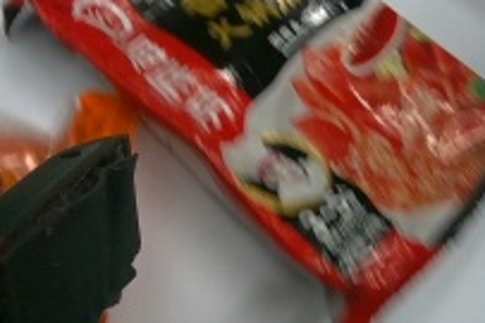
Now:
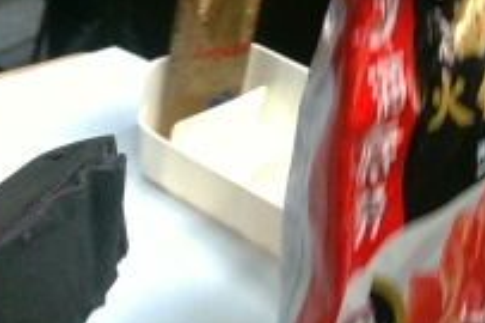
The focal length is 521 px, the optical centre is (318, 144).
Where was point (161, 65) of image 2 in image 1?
out of view
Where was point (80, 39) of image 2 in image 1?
out of view
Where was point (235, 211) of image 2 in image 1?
out of view
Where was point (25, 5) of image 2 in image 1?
out of view
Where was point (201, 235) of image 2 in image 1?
out of view
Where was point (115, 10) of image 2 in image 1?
out of view
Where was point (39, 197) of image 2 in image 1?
on the gripper
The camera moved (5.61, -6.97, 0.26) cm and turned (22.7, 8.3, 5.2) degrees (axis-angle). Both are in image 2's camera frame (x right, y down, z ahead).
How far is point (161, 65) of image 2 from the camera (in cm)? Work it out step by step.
In image 1: out of view, so can't triangulate
Depth by eye ≈ 39.9 cm
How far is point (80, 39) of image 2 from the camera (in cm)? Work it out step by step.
In image 1: out of view, so can't triangulate
Depth by eye ≈ 143.3 cm
